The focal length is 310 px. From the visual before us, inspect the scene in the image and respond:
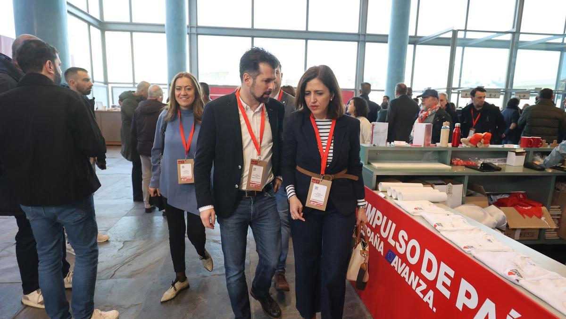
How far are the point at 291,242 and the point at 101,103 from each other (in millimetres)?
9757

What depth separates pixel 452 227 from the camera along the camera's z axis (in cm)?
174

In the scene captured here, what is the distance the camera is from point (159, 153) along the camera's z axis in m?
2.37

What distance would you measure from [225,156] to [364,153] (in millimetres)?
1475

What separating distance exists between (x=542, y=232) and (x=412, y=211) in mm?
1990

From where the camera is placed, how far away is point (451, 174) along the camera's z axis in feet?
8.69

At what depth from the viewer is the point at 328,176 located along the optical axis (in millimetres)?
1682

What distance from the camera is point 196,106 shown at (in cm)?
221

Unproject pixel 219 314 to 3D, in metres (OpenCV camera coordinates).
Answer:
(-0.45, 1.10, 2.16)

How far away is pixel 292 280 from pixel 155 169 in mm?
1450

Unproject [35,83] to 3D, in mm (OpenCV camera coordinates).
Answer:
(-1242, -381, 1533)

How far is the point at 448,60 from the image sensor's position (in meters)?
7.90

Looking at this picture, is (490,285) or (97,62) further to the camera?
(97,62)

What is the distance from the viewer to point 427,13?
441 inches

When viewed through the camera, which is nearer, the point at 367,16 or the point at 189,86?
the point at 189,86

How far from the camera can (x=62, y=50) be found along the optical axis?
5.41 metres

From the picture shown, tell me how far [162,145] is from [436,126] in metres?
3.33

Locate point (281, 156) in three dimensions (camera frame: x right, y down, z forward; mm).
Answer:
(-10, -17, 1821)

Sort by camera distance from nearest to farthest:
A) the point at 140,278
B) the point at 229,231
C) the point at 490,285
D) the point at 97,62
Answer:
the point at 490,285
the point at 229,231
the point at 140,278
the point at 97,62

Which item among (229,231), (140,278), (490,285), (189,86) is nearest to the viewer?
(490,285)

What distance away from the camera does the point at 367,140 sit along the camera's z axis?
3959 mm

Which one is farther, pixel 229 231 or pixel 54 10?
pixel 54 10

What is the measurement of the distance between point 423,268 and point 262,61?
1.40 metres
